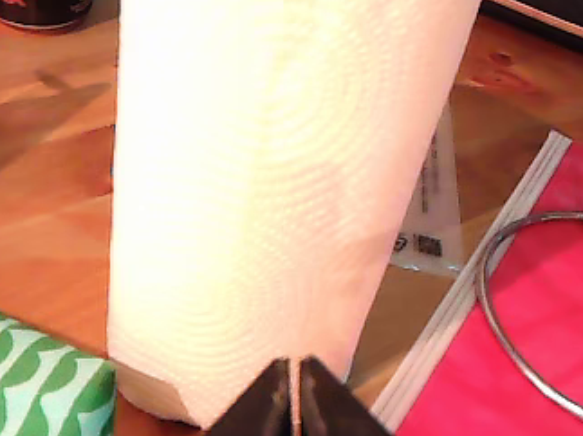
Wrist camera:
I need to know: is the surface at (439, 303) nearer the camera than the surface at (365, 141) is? no
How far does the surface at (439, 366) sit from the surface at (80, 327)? 5.9 inches
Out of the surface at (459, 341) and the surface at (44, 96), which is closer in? the surface at (459, 341)
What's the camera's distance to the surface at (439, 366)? 13.7 inches
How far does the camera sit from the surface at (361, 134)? 8.4 inches
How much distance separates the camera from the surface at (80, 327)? 12.9 inches
